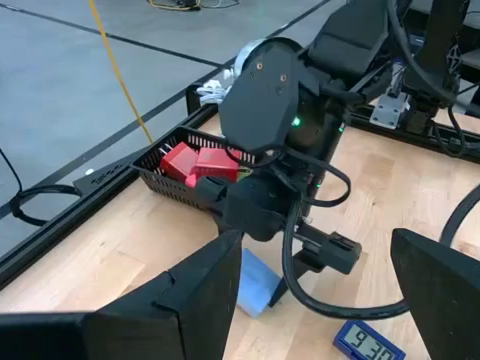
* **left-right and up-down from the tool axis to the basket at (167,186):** 6.5 in left, 3.7 in down
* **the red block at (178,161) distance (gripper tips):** 15.3 in
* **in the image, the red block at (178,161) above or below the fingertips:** above
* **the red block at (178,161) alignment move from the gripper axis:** 6.4 in left, 2.8 in down
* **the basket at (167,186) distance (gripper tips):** 14.1 in
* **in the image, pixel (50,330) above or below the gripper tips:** below
